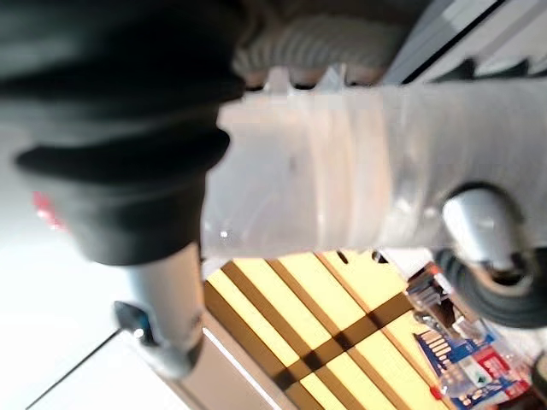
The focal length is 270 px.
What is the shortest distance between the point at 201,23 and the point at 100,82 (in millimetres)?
20

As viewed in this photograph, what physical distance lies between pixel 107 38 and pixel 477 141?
0.369 feet

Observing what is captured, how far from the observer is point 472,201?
9.4 centimetres

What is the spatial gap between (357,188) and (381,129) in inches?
0.88

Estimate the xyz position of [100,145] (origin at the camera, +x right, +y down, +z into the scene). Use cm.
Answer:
(-3.0, -1.4, 5.1)

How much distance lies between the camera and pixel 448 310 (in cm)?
83.6

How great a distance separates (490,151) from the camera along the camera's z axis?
95mm

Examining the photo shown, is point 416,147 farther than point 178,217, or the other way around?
point 416,147

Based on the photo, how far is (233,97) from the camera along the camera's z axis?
0.210 ft

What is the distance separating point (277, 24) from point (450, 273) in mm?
128

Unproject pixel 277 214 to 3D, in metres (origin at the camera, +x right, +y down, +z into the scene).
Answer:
(0.006, -0.001, 0.103)

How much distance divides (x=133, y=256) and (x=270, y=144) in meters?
0.06

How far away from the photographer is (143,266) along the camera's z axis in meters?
0.07

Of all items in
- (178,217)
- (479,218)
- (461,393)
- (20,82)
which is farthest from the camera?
(461,393)

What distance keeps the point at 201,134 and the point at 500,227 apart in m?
0.10

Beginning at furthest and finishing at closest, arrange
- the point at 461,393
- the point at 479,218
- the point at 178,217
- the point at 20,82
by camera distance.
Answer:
the point at 461,393 > the point at 479,218 > the point at 178,217 > the point at 20,82

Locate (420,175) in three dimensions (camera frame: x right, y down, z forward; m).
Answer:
(0.056, -0.015, 0.096)

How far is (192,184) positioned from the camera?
0.207 feet

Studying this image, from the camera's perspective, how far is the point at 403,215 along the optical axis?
101mm

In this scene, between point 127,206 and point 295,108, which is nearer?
point 127,206

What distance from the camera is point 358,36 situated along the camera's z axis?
72 millimetres

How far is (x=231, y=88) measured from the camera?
0.06 m

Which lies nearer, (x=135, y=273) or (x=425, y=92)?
(x=135, y=273)
